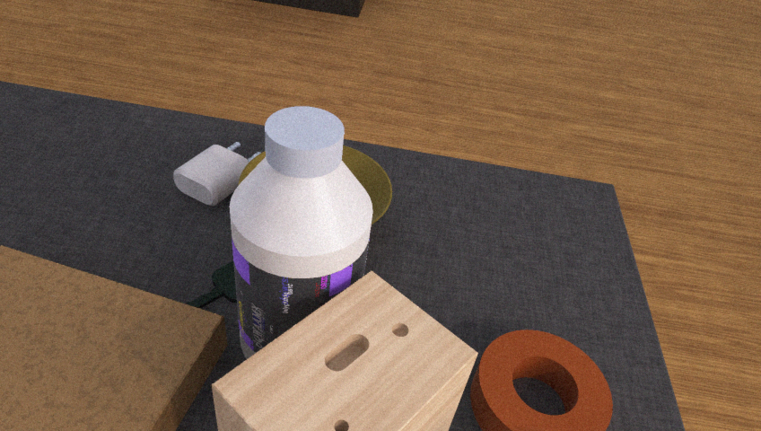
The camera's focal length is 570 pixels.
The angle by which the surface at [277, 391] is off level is 0 degrees.
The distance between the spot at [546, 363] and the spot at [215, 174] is 225 millimetres.
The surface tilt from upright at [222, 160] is 90 degrees.
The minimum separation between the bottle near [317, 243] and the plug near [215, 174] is 78 millimetres.
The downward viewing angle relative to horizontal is 41 degrees.
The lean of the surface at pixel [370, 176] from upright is 36 degrees.
